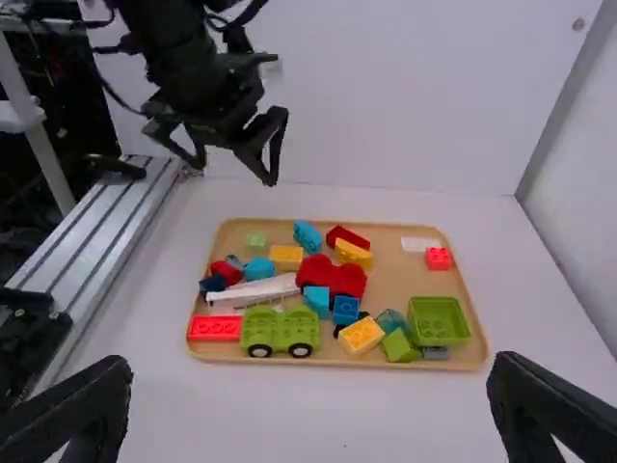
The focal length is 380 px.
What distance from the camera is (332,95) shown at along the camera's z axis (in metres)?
0.651

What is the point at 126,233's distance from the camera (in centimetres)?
57.3

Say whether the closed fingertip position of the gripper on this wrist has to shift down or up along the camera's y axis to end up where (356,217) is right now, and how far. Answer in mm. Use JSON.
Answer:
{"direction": "up", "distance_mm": 68}

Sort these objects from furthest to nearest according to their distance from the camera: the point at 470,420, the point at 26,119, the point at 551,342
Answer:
1. the point at 26,119
2. the point at 551,342
3. the point at 470,420

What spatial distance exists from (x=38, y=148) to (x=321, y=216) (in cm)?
82.5

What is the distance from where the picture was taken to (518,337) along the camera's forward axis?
1.639 feet

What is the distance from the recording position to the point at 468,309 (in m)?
0.527

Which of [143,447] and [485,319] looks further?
[485,319]

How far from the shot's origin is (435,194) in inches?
29.64

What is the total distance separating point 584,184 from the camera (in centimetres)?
59.3

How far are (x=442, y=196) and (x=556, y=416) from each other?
720mm

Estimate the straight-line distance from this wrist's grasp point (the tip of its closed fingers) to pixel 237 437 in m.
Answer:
0.352

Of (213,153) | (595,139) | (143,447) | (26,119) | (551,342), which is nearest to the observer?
(143,447)

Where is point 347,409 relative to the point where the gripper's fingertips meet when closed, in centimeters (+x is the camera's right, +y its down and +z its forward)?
(4.1, 15.7, 32.3)

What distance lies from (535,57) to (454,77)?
124mm

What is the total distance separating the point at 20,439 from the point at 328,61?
0.644m

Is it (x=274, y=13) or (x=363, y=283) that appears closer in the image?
(x=363, y=283)

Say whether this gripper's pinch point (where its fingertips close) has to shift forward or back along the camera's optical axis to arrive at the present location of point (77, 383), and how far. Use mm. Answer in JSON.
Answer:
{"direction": "back", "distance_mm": 19}

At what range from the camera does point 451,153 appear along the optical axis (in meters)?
0.707

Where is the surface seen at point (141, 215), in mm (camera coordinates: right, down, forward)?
(-273, -33, 610)

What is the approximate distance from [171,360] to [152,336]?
47 millimetres

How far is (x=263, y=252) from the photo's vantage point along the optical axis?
59.6 centimetres

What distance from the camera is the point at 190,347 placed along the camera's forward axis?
46.1 centimetres

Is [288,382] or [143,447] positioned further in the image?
[288,382]

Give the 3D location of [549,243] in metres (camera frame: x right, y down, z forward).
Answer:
(0.428, 0.013, 0.668)

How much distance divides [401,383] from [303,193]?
40.8cm

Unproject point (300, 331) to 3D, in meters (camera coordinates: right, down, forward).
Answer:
(-0.012, 0.116, 0.461)
